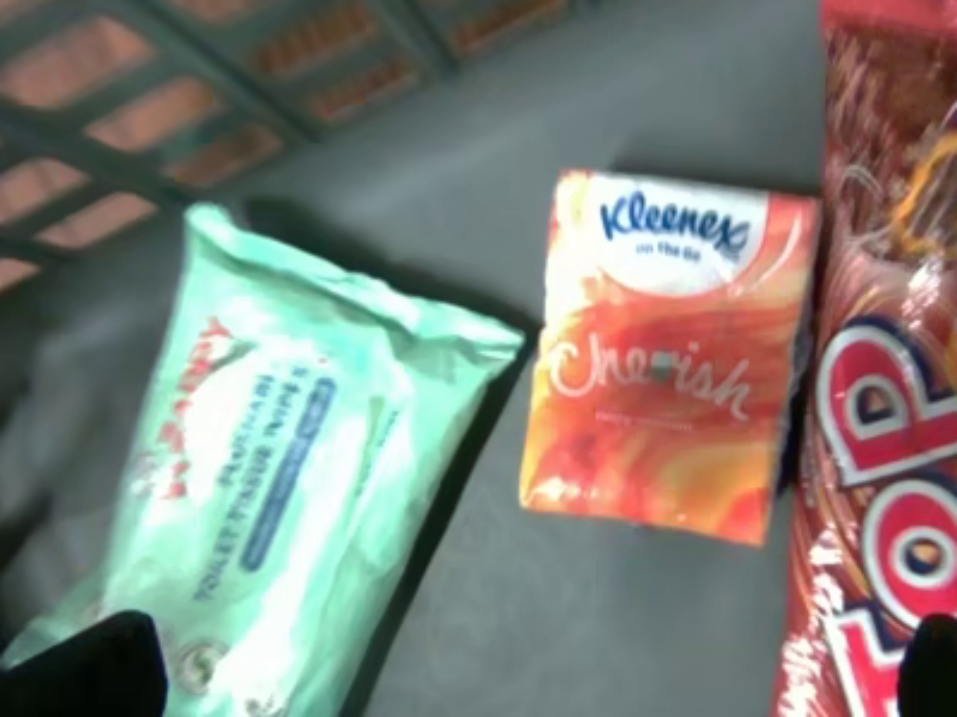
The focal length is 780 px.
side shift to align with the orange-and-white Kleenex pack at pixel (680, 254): 1.3 inches right
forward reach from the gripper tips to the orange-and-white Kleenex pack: 3.4 inches
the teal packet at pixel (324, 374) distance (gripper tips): 4.0 inches
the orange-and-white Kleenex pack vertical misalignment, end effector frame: 1.0 inches up
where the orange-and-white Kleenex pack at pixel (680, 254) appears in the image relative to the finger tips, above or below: above
